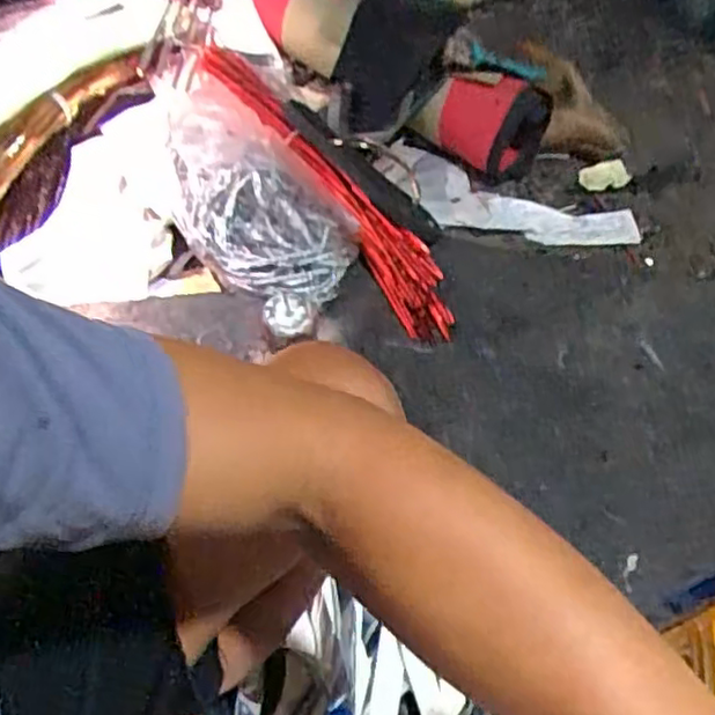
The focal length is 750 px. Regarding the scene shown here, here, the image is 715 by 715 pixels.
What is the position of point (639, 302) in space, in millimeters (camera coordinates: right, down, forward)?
(354, -69, 942)

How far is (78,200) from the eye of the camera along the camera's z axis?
98.0 centimetres

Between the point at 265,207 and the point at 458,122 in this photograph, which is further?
the point at 458,122

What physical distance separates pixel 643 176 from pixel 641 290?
0.796 feet

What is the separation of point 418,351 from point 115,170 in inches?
18.13

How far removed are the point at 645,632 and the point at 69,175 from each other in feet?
3.06

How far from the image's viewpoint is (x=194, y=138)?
96.0cm

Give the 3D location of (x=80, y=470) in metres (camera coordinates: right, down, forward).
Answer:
(-0.090, 0.037, 0.245)

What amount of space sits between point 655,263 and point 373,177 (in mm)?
403

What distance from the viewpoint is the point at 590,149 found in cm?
110.8

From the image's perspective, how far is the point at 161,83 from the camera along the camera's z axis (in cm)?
108.5

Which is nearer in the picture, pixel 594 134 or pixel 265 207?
pixel 265 207

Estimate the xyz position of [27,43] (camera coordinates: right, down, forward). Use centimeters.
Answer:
(-47.3, -45.0, 107.6)

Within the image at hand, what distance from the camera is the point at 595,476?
0.88 metres

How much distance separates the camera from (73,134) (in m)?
1.01

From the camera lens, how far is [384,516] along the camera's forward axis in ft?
0.93

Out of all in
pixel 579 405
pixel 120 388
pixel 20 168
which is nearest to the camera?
pixel 120 388

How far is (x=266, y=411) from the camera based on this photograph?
0.29 m

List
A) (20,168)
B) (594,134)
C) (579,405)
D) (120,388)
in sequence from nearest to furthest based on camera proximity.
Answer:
1. (120,388)
2. (579,405)
3. (20,168)
4. (594,134)

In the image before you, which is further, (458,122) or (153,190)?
(458,122)

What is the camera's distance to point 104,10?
1126mm

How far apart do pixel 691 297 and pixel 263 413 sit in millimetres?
809

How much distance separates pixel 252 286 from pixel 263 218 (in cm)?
8.7
